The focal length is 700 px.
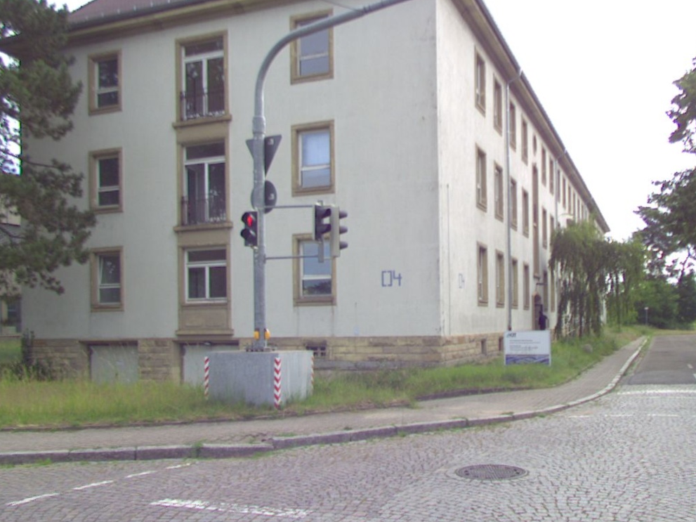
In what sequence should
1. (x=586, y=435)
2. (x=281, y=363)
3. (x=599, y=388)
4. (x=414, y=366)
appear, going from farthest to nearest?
(x=414, y=366), (x=599, y=388), (x=281, y=363), (x=586, y=435)

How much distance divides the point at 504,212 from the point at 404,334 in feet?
35.5

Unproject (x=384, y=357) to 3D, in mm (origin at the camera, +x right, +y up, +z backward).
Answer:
(1112, -2851, -21029)

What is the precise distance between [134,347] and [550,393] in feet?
52.5

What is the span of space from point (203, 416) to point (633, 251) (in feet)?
102

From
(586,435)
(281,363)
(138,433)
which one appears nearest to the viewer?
(586,435)

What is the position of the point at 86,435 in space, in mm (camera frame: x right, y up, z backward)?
(-3712, -2422, -10089)

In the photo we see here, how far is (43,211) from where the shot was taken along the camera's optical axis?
23226 millimetres

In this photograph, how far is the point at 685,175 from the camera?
1056 inches

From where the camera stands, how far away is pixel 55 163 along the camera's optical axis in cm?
2723

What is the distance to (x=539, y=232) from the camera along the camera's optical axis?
38144 millimetres

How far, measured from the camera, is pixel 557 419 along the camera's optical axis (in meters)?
11.2

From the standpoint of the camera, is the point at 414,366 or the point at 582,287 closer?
the point at 414,366

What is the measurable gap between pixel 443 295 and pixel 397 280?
1471 millimetres

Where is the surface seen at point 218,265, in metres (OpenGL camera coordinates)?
(-4.33, -0.20, -24.09)

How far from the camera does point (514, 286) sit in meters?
31.3

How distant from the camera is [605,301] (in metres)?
36.4

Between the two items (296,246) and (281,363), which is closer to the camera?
(281,363)

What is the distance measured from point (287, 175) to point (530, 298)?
1676 cm

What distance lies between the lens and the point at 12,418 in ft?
36.3

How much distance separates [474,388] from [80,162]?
17634 millimetres

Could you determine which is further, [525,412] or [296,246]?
[296,246]

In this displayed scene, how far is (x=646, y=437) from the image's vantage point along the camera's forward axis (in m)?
8.72
